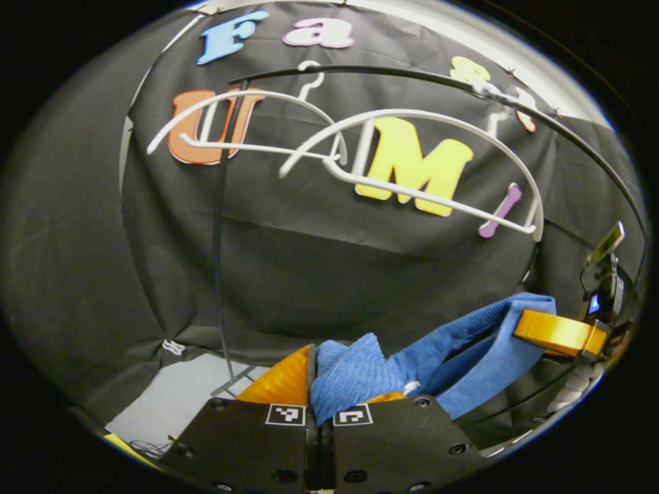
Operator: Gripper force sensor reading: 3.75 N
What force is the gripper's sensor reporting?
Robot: The gripper's force sensor is reporting 3.75 N.
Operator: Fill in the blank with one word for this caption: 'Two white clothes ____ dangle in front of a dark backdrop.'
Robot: Hangers
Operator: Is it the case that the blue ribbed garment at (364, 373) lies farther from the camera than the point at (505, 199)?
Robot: no
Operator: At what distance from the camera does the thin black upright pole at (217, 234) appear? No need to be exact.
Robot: 42 cm
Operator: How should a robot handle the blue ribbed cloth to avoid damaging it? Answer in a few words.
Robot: Grip gently, avoid overstretching it
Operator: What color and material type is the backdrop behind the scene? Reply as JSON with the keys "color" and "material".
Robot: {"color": "black", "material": "fabric"}
